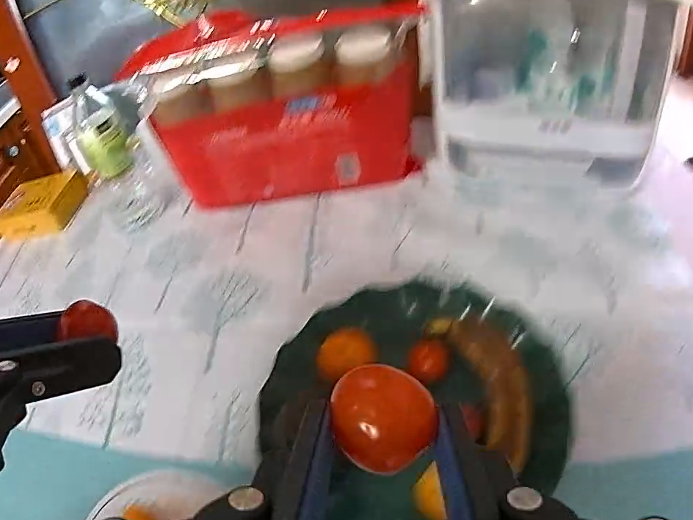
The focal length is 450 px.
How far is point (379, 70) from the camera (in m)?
0.407
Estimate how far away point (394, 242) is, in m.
0.473
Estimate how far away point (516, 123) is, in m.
0.417
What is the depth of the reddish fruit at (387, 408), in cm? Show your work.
Actual size ≈ 2.6 cm
Endpoints: (343, 450), (417, 381)
Size in the image = √((417 − 343)² + (450 − 381)²) = 101 px
Depth = focal length × actual size ÷ size in the image = 450 × 2.6 ÷ 101 = 11.6 cm
